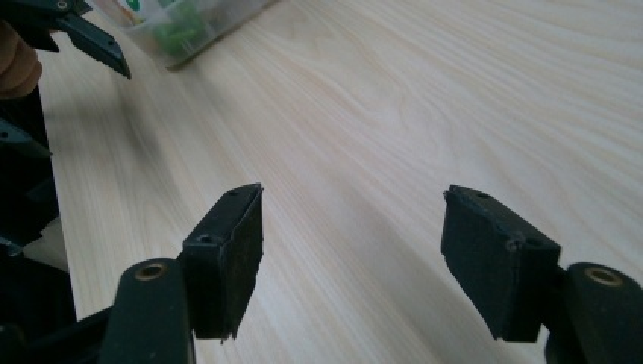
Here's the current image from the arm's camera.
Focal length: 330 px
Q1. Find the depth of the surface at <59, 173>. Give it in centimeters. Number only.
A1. 29

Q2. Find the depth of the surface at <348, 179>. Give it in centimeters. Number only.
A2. 20

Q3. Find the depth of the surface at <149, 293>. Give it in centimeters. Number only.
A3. 6

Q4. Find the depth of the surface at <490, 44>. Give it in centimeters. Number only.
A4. 21

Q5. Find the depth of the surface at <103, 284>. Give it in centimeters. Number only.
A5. 22

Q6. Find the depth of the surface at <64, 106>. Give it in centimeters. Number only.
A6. 34

